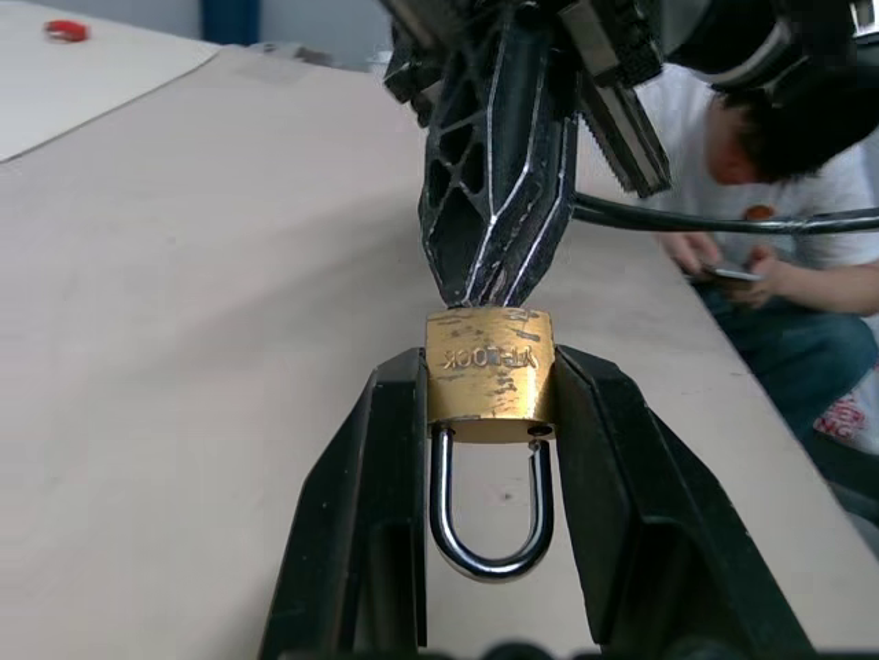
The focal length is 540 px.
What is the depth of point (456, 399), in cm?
9.1
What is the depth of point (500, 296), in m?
0.107
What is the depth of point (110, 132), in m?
0.337
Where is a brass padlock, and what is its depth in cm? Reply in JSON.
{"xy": [489, 354], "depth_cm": 9.3}
